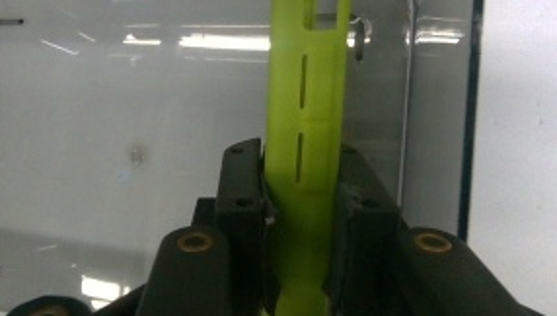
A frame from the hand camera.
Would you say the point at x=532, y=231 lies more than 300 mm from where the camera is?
no

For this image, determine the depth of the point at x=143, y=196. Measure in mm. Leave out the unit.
187

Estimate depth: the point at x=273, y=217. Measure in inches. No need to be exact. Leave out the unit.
3

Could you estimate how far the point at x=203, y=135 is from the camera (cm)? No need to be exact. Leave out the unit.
18

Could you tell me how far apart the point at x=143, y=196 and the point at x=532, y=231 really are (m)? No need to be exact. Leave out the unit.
0.15

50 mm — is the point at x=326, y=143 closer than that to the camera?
no

